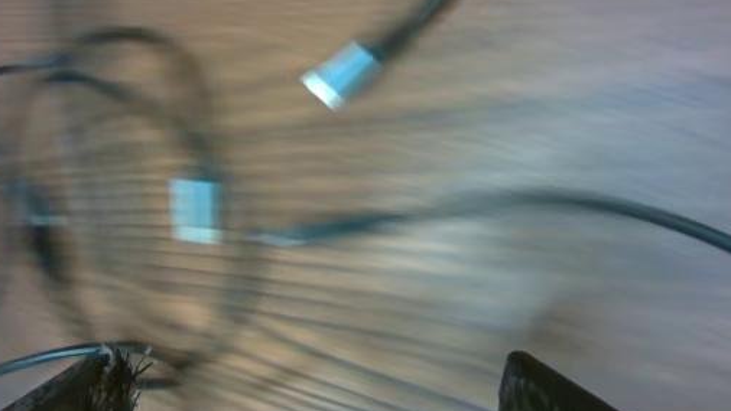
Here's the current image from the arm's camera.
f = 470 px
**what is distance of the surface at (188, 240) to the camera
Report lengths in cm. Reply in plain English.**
The distance from the camera to the surface at (188, 240) is 20.3 cm.

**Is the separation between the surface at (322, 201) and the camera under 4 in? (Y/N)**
N

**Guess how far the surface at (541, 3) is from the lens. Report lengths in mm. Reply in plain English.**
Along the camera's viewing axis, the surface at (541, 3) is 164 mm out.

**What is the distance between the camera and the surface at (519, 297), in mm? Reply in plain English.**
The surface at (519, 297) lies at roughly 158 mm from the camera.

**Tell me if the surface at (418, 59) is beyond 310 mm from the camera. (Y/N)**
N

